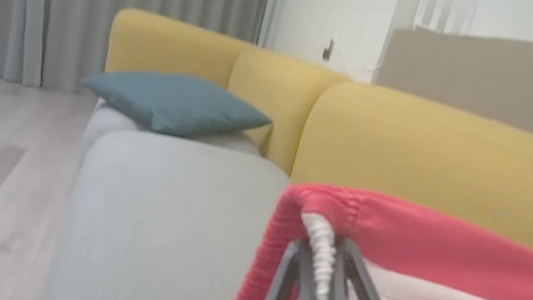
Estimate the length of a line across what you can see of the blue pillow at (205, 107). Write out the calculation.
True span ≈ 51.3 cm
Endpoints: (104, 99), (260, 112)
Apparent span = sqrt((260 - 104)^2 + (112 - 99)^2) = 157 px
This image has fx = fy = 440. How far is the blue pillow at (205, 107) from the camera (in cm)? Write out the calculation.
Distance = focal length * true span / apparent span = 440 * 51.3 / 157 = 143.8 cm
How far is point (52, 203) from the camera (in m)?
1.465
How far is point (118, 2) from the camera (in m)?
2.964
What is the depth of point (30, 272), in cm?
109.1
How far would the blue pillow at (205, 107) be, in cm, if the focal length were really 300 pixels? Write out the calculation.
Distance = focal length * true span / apparent span = 300 * 51.3 / 157 = 98.0 cm
